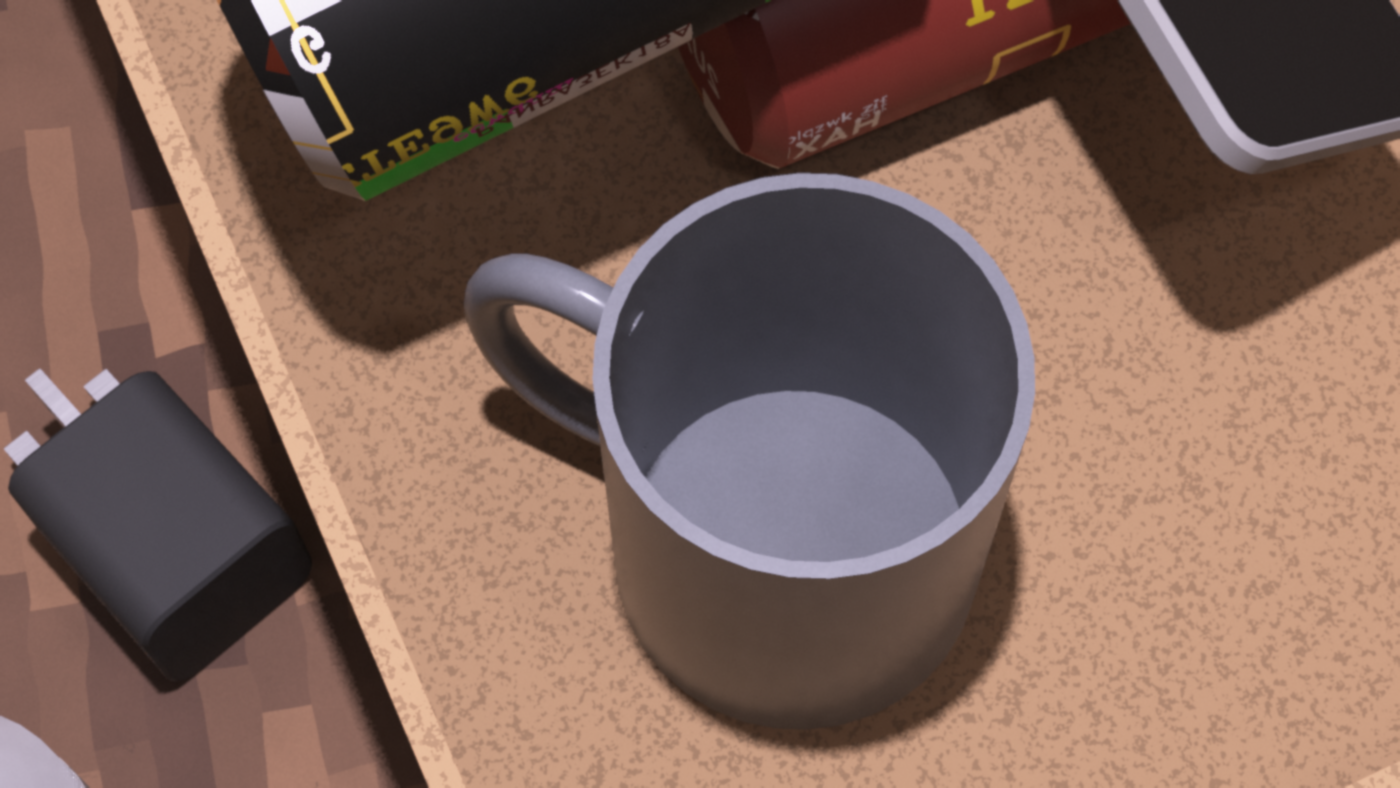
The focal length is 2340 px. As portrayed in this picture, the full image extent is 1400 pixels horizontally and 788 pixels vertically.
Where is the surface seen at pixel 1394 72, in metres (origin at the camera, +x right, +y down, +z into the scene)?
(0.144, -0.067, 0.486)

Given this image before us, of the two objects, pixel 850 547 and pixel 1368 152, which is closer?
pixel 850 547

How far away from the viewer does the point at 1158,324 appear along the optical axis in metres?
0.537

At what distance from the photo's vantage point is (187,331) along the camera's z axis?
0.541 meters

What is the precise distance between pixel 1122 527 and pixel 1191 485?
0.019 meters

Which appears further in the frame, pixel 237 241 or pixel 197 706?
pixel 237 241

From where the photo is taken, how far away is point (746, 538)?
513 millimetres

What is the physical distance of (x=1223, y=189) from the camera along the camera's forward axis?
1.807 ft

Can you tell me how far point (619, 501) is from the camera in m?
0.436

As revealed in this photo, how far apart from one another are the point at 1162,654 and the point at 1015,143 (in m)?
0.128

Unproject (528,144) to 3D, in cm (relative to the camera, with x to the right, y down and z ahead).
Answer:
(-4.1, -5.9, 55.7)

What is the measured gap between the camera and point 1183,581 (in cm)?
51.3

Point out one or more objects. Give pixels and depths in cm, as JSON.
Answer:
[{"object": "mug", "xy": [788, 435], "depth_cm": 52.3}]

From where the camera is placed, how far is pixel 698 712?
1.646ft

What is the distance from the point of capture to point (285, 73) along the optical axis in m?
0.427

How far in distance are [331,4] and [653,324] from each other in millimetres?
88

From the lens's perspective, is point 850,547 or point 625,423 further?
point 850,547

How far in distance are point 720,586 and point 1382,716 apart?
0.165 metres
